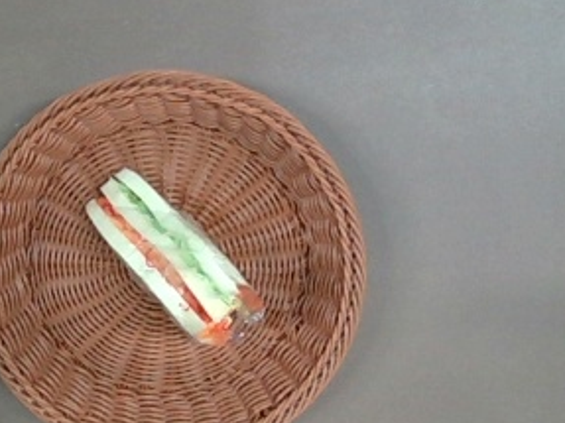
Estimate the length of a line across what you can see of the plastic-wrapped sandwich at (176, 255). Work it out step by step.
True size ≈ 5.3 cm
Opposite edges: (144, 285), (201, 234)
Size in the image = √((201 - 144)² + (285 - 234)²) = 76 px
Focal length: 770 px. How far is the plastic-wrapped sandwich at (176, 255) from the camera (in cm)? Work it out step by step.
Distance from the camera = focal length × true size / size in the image = 770 × 5.3 / 76 = 53.7 cm
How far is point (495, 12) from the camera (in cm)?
57.7
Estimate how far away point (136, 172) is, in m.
0.59
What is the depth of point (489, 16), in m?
0.58
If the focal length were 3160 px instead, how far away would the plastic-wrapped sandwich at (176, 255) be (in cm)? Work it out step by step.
Distance from the camera = focal length × true size / size in the image = 3160 × 5.3 / 76 = 220.4 cm
